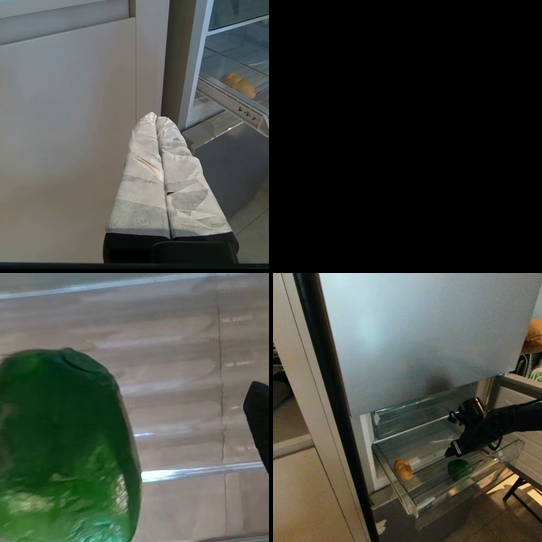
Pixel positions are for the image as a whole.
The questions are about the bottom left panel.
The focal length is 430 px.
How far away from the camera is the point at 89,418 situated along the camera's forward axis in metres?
0.149

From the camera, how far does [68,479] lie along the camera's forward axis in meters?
0.145

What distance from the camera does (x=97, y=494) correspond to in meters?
0.147

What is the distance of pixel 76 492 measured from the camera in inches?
5.72

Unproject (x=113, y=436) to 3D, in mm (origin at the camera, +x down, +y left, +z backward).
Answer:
(10, 8, -150)

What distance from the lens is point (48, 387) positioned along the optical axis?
149mm

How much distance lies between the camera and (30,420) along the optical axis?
146 millimetres

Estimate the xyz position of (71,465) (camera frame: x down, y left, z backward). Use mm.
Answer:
(20, 22, -145)

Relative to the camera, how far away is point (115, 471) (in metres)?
0.149

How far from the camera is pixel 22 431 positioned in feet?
0.477
